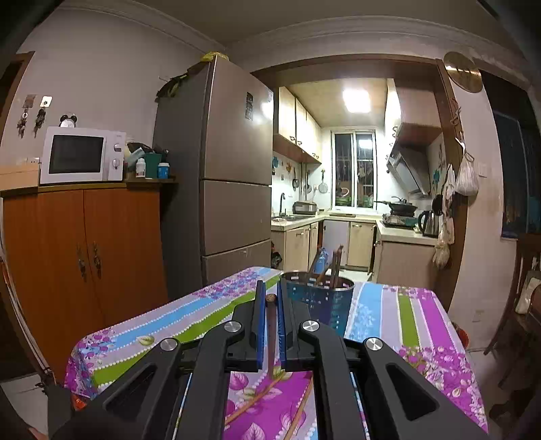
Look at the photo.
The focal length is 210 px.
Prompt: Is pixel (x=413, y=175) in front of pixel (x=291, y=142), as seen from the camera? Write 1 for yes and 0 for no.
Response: 1

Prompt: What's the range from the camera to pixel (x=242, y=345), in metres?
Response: 0.073 metres

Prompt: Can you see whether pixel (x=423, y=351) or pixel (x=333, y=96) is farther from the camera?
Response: pixel (x=333, y=96)

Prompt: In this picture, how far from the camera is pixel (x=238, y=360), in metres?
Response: 0.065 metres

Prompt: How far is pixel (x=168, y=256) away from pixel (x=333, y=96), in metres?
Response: 2.470 metres

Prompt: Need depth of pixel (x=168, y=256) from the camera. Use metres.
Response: 1.109 metres

